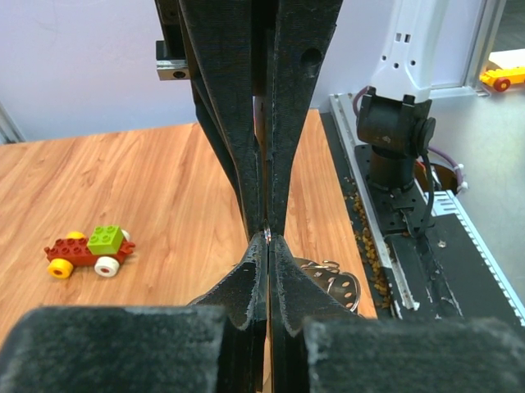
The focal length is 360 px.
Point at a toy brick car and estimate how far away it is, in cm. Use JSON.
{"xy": [101, 251], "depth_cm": 44.2}
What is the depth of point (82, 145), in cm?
71.6
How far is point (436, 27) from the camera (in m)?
0.38
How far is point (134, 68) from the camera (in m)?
0.72
